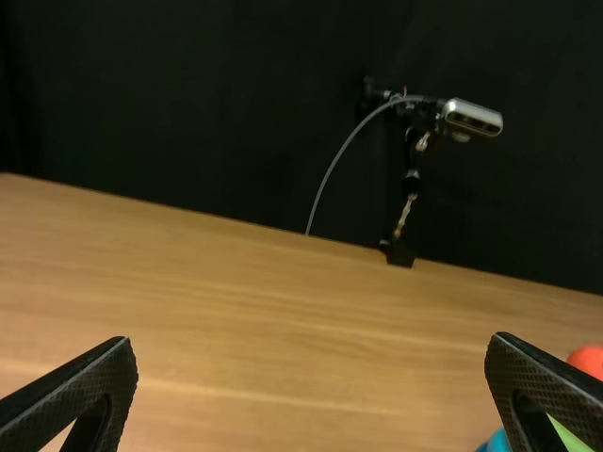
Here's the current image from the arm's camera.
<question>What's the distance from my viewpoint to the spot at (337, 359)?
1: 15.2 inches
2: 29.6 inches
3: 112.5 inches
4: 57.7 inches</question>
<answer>1</answer>
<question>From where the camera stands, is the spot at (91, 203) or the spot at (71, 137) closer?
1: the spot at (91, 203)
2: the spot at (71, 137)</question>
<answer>1</answer>
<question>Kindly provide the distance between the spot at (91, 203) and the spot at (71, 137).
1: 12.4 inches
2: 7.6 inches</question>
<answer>2</answer>
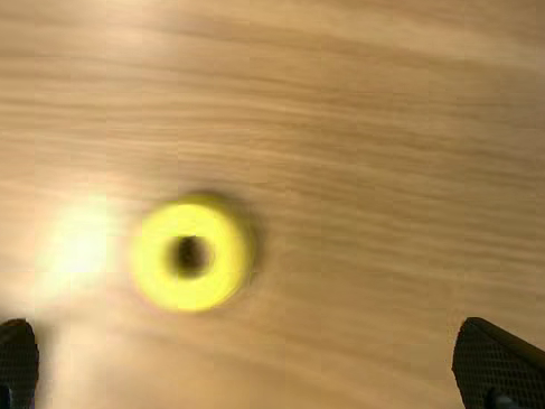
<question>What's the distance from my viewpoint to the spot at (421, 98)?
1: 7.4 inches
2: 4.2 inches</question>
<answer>1</answer>
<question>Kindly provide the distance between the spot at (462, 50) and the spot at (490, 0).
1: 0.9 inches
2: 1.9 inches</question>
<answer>1</answer>
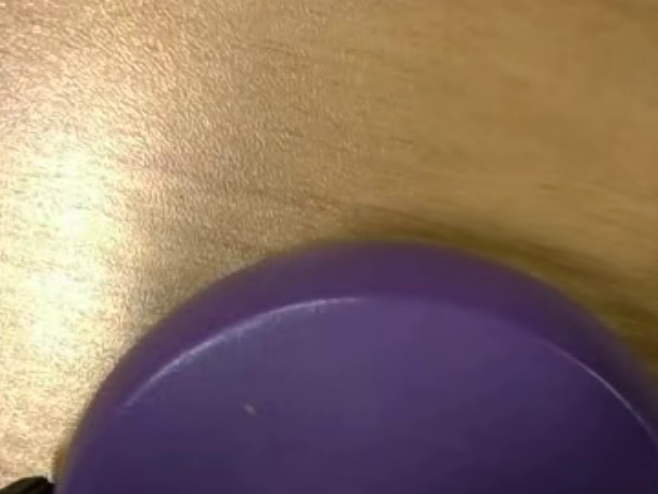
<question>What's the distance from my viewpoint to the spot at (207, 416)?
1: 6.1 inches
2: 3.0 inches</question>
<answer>2</answer>
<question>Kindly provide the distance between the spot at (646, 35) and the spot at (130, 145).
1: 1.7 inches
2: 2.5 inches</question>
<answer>2</answer>
